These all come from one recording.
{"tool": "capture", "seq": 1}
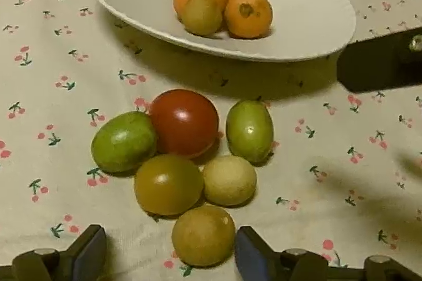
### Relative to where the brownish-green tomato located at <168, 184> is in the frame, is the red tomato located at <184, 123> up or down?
Up.

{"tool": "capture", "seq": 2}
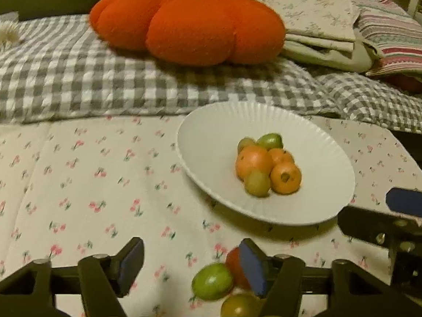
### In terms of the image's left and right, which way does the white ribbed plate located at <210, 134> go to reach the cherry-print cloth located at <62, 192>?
Left.

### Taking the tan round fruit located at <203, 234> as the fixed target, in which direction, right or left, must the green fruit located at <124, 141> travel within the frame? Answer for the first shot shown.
Right.

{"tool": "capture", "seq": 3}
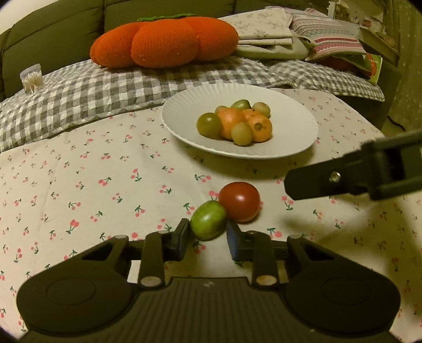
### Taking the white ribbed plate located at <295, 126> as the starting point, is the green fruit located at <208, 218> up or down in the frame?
Down.

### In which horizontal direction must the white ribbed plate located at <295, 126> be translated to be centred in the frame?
Left.

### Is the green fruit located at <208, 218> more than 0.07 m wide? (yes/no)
No.

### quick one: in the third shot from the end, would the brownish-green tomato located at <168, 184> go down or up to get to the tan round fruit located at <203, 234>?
Down.

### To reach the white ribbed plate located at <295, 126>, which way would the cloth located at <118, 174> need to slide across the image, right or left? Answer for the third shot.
Right.

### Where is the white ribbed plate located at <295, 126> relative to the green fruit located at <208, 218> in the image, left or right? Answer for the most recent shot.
Right.

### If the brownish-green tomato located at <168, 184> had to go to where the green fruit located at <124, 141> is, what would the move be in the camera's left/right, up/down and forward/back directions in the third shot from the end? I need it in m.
Left: 0.021 m, up: 0.019 m and forward: 0.012 m.

